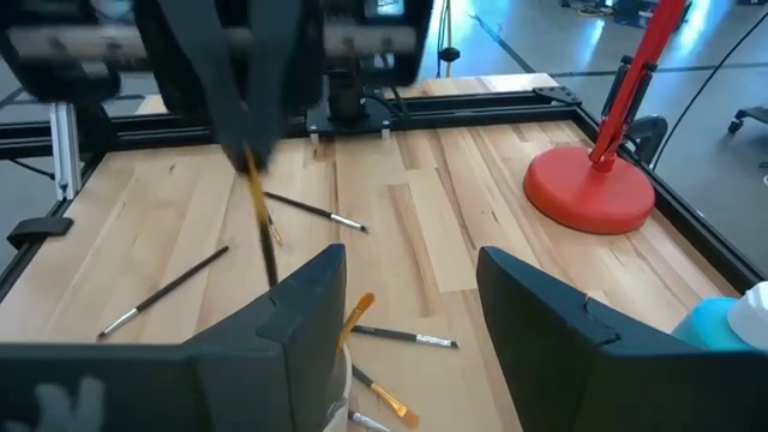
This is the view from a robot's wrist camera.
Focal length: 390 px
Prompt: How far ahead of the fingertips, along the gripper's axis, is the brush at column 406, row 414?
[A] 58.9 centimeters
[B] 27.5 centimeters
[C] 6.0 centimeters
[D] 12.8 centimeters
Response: D

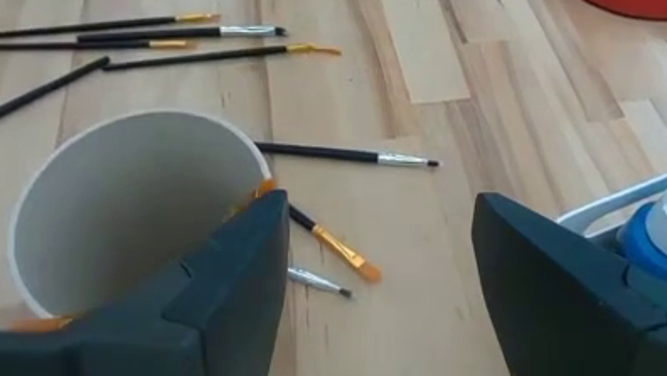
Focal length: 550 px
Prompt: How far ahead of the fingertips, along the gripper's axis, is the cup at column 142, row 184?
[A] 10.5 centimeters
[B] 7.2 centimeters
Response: A

